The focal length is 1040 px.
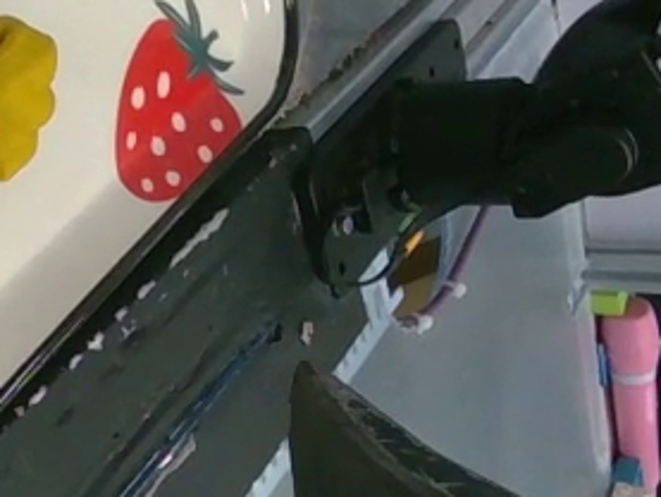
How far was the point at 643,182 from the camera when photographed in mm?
482

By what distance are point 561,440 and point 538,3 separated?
332mm

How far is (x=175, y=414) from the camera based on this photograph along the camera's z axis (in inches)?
15.63

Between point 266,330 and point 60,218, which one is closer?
point 60,218

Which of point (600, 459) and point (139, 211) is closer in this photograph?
point (139, 211)

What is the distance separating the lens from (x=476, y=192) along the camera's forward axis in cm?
51.7

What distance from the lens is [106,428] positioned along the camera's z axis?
1.183 ft

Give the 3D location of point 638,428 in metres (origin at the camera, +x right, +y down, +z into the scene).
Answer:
(0.262, 0.160, 0.989)

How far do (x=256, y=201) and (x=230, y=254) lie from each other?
3.0 cm

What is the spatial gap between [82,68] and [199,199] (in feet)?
0.305

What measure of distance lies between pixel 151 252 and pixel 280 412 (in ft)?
0.379

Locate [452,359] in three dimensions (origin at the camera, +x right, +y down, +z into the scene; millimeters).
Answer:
(68, 67, 648)

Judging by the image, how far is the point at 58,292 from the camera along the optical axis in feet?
1.094

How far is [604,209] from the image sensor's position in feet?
2.915

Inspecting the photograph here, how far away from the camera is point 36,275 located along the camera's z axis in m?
0.323

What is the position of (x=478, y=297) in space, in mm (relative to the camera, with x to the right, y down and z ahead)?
(87, 31, 683)

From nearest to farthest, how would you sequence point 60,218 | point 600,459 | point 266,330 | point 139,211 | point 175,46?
point 60,218 < point 139,211 < point 175,46 < point 266,330 < point 600,459

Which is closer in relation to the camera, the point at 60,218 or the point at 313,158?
the point at 60,218

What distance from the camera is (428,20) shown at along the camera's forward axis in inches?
23.80

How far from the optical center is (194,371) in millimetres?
407

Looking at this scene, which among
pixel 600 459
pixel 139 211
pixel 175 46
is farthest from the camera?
pixel 600 459

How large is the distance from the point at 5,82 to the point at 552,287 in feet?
2.019

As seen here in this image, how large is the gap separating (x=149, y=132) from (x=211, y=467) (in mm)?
138
